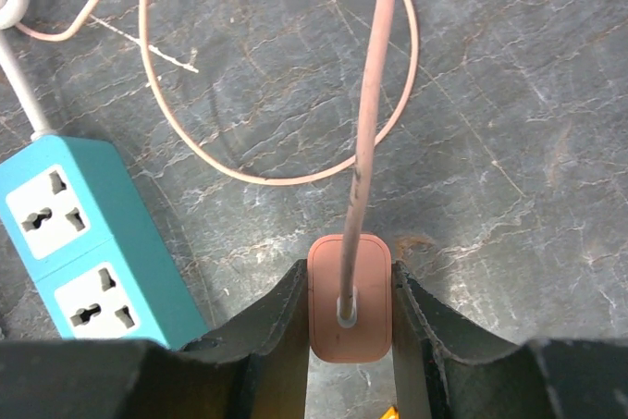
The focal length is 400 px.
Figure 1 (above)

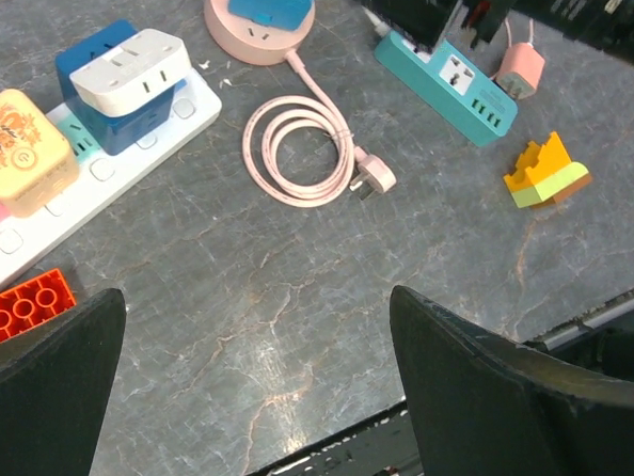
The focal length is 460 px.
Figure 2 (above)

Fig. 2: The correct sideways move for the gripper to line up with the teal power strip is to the right.
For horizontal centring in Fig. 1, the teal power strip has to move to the right.
